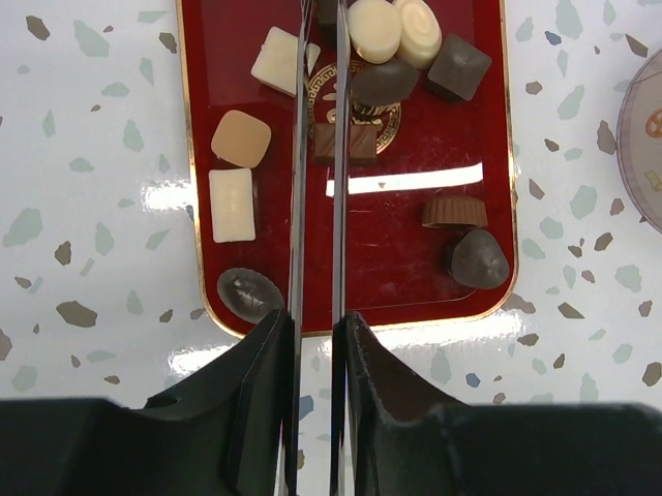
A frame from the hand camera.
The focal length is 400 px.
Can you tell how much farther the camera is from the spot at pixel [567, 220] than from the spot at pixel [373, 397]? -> 17.0 cm
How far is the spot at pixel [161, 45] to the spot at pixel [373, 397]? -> 22.1 cm
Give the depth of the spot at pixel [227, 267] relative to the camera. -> 21.4 cm
